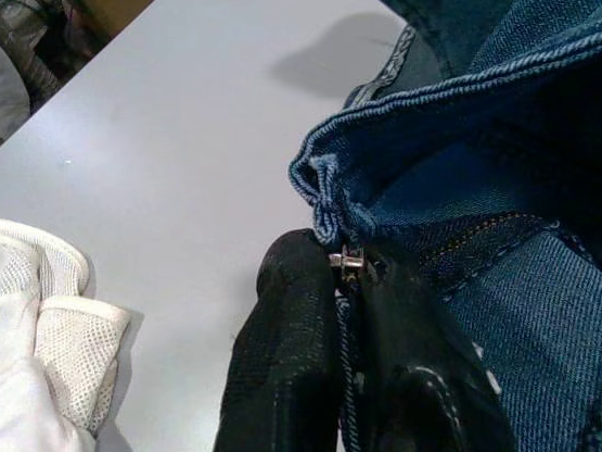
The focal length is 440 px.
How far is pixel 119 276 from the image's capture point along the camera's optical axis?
0.845 feet

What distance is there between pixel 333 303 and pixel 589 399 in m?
0.06

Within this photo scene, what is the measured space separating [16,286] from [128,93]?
0.17m

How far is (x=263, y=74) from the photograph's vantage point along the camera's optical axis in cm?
30.1

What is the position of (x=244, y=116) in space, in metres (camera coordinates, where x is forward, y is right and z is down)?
(0.287, -0.037, -0.072)

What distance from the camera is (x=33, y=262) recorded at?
27.4 centimetres

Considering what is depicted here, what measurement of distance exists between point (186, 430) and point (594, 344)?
172mm

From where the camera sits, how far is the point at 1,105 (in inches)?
34.18

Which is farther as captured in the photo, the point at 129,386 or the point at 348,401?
the point at 129,386

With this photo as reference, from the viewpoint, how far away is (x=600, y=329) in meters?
0.10

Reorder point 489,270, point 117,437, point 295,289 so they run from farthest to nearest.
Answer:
point 117,437, point 489,270, point 295,289

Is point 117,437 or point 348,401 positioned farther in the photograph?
point 117,437

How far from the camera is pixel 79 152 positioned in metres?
0.34

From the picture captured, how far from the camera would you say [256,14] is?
1.117ft

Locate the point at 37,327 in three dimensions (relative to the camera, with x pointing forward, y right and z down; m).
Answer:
(0.248, -0.151, 0.058)

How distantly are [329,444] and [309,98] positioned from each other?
0.24m

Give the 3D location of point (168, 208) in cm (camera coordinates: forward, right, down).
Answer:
(27.0, -8.2, -1.1)

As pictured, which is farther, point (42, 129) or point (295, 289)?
point (42, 129)

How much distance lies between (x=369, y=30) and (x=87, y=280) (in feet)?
0.78

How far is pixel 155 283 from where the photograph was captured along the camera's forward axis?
9.69 inches

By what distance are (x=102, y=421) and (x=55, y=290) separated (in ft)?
0.29

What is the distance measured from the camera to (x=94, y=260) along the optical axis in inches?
10.64

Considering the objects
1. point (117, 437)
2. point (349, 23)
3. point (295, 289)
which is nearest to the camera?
point (295, 289)
